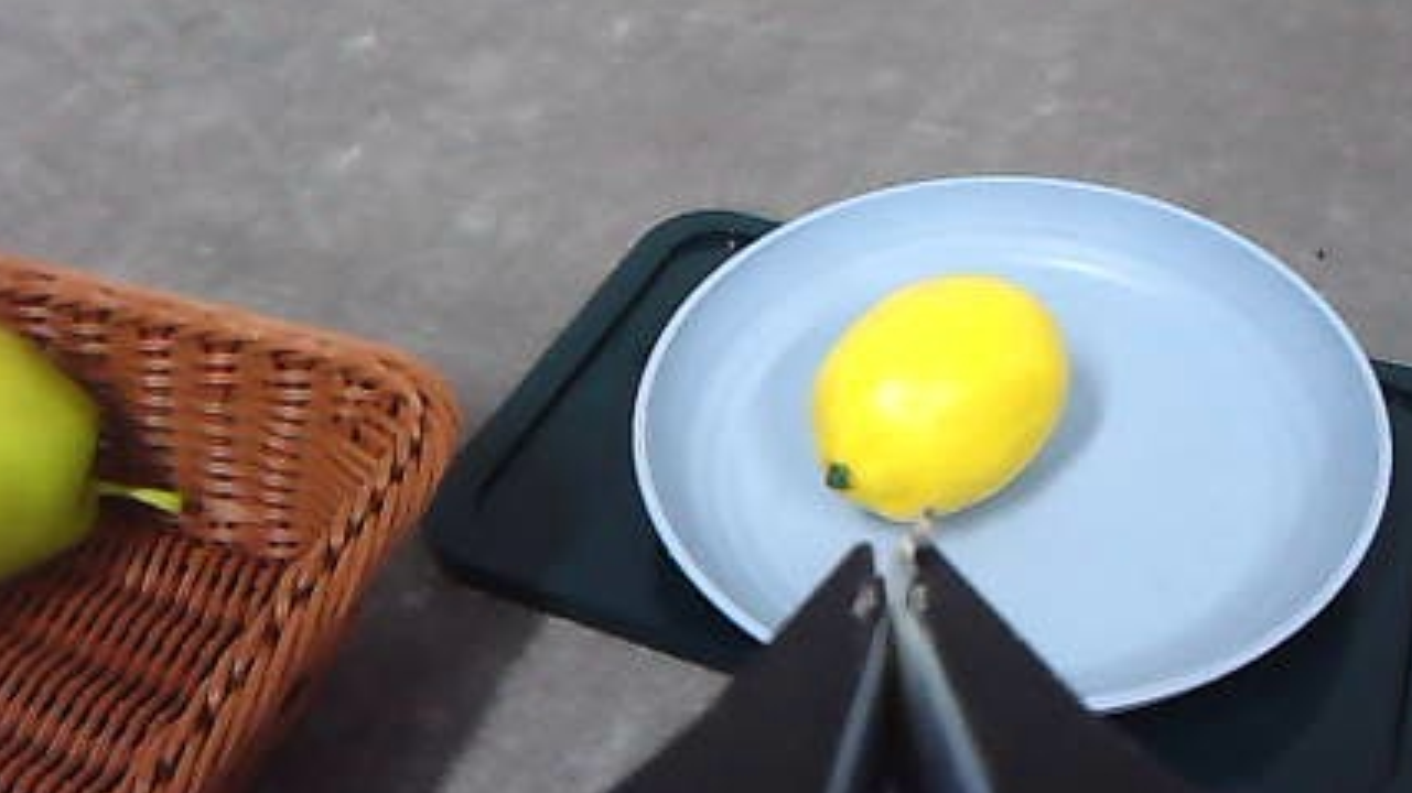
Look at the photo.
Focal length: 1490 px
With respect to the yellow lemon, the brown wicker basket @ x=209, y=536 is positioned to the left in the frame.
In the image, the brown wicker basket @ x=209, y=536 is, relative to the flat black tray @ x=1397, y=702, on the left.
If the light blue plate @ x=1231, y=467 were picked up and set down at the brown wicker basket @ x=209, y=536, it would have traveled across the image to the left.
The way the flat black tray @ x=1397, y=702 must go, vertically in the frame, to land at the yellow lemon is up.
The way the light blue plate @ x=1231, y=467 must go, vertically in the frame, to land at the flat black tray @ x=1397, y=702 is down.
